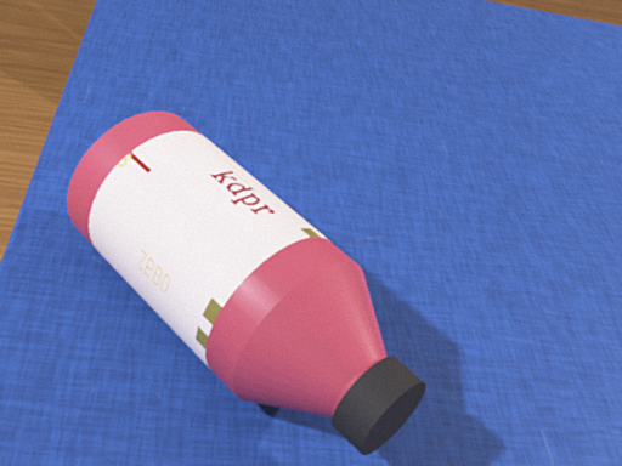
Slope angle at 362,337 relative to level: 32°
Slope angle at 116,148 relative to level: 33°
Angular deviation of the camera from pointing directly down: 51°
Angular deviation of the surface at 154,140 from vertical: 81°
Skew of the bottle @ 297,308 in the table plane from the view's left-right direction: 46°
